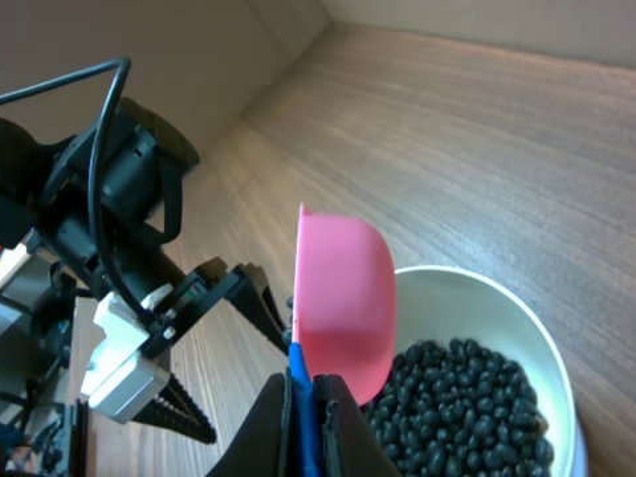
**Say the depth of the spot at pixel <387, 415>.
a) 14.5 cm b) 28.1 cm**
b

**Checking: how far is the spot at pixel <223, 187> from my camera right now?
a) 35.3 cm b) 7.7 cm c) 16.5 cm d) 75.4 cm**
d

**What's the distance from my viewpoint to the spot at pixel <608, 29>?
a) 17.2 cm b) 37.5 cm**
b

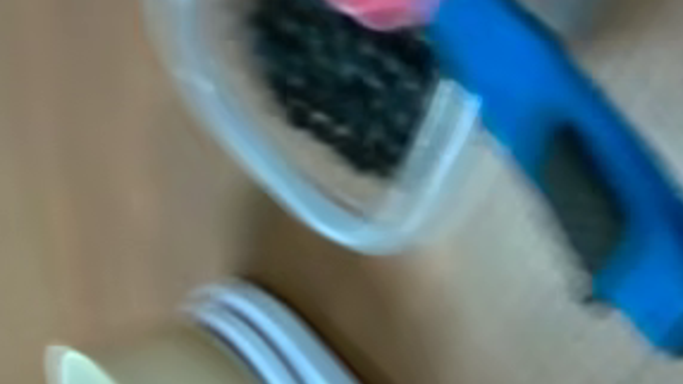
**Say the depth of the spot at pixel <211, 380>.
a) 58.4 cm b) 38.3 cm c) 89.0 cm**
b

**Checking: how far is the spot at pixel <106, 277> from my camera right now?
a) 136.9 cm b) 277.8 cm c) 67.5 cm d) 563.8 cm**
c

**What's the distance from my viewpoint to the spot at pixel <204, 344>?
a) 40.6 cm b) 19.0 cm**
a

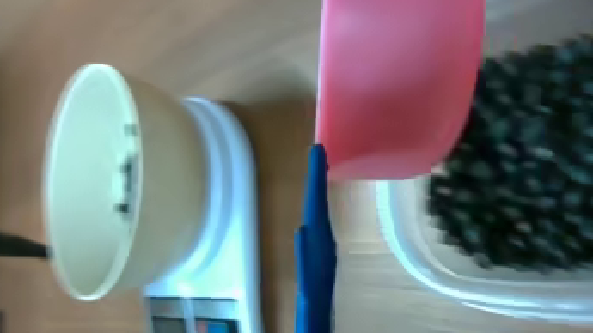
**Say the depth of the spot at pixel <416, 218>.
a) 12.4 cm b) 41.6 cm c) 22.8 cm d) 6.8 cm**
c

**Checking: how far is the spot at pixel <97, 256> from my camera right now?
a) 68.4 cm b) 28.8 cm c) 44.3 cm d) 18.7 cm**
c

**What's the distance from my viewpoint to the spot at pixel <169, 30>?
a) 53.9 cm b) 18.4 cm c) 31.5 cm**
a

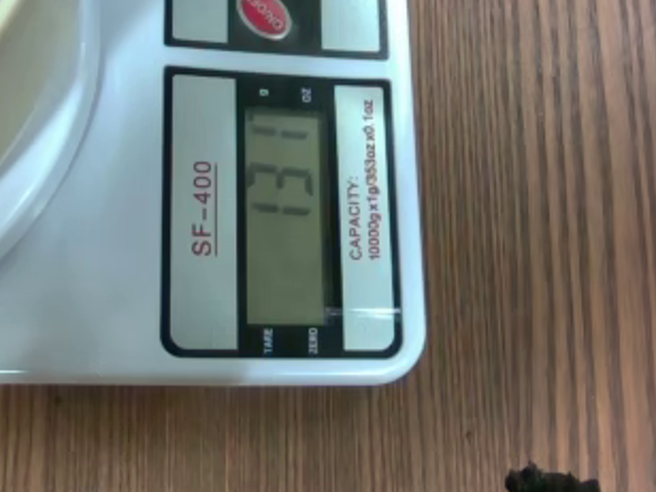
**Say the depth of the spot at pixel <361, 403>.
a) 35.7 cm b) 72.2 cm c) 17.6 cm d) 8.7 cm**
c

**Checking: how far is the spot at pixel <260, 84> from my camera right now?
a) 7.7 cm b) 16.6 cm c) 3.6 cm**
b

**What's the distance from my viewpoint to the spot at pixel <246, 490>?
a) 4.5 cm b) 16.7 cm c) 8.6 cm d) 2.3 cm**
b

